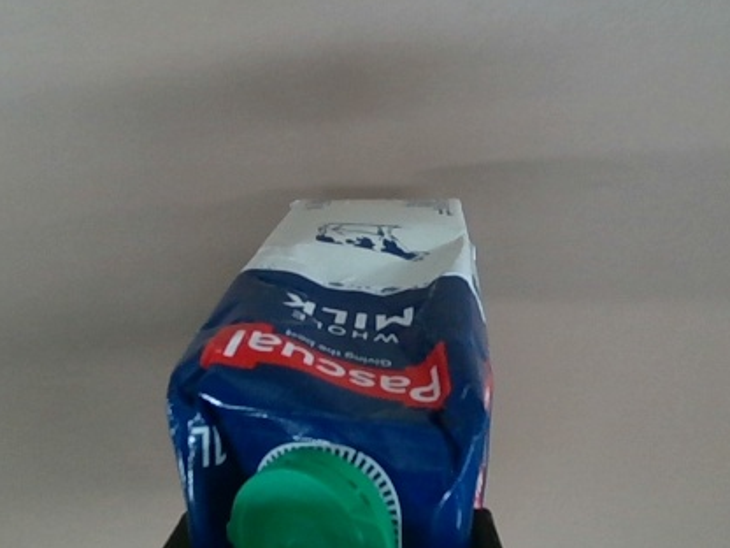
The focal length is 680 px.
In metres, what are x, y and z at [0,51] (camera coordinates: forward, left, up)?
(0.364, 0.192, 0.117)

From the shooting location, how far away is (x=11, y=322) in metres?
0.427

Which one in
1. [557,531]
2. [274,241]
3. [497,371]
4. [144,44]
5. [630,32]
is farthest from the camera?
[557,531]

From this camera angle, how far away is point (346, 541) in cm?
12.0

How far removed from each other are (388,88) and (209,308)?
166 mm

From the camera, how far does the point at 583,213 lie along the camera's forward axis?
36.0 centimetres

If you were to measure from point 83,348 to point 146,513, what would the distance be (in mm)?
131

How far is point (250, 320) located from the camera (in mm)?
155

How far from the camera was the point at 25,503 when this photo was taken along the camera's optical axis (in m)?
0.482

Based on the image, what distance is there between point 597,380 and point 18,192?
35.3 cm

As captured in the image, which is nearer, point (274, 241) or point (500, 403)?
point (274, 241)

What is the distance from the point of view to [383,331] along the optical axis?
0.525 ft

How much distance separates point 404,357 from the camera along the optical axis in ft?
0.487

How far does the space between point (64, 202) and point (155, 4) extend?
0.125 metres

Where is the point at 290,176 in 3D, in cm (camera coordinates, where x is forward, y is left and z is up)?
(37.1, 4.0, 5.3)

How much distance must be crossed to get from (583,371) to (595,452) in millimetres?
59

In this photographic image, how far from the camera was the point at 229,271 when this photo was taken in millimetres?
397

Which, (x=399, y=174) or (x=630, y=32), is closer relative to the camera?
(x=630, y=32)

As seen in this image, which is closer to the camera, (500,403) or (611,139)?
(611,139)

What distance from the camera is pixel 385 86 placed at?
34.8 centimetres

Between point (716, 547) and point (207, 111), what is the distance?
0.415m

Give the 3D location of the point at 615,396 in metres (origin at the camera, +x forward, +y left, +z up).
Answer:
(0.398, -0.149, -0.073)

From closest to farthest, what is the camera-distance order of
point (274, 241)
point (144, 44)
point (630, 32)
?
point (274, 241), point (630, 32), point (144, 44)
